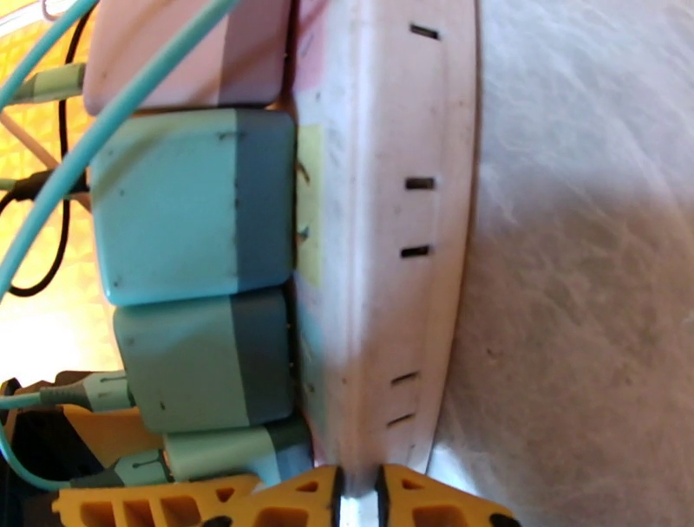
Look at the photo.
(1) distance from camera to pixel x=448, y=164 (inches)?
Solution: Approx. 2.6 in.
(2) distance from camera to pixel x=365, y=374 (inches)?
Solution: Approx. 2.9 in.
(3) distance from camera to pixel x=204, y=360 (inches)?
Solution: Approx. 3.3 in.
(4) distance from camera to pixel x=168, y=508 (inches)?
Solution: Approx. 2.8 in.
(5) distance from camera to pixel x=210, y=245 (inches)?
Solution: Approx. 3.0 in.
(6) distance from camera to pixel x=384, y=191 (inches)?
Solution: Approx. 2.4 in.
